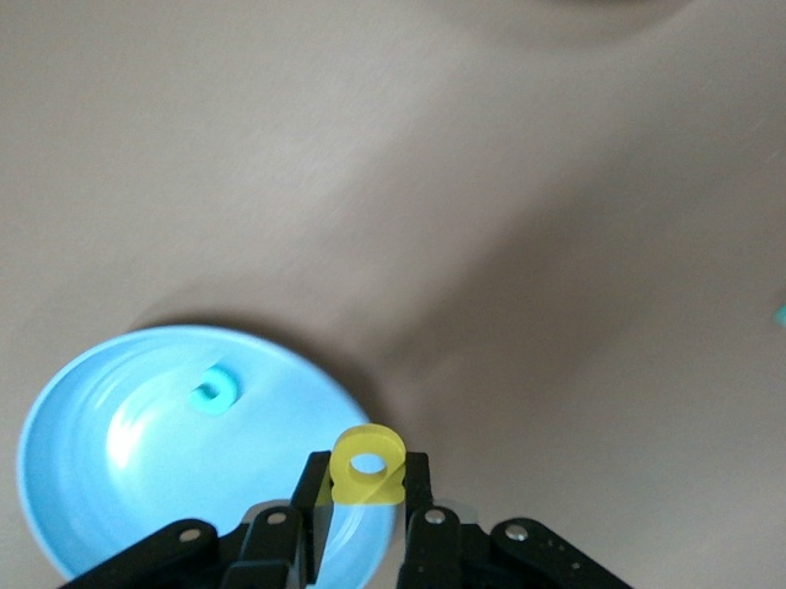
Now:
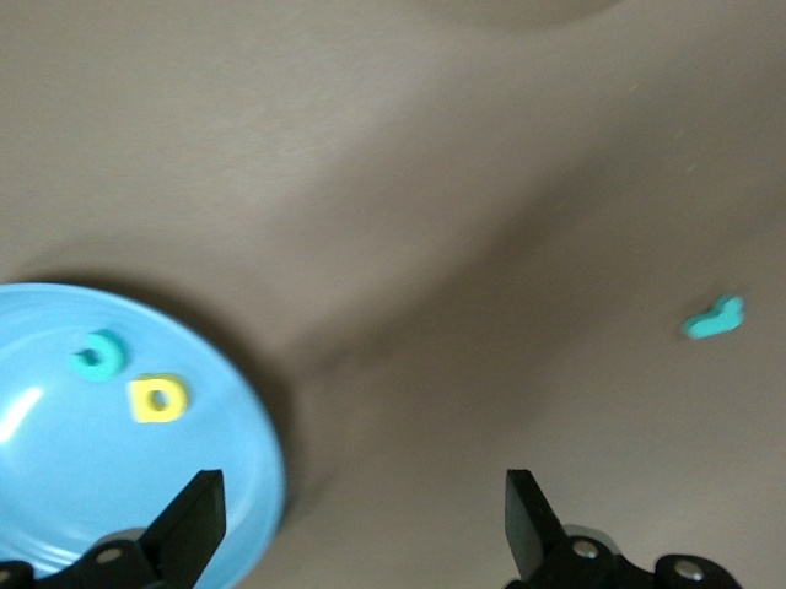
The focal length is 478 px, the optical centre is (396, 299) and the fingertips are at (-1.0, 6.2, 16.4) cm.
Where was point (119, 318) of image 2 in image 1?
[230, 351]
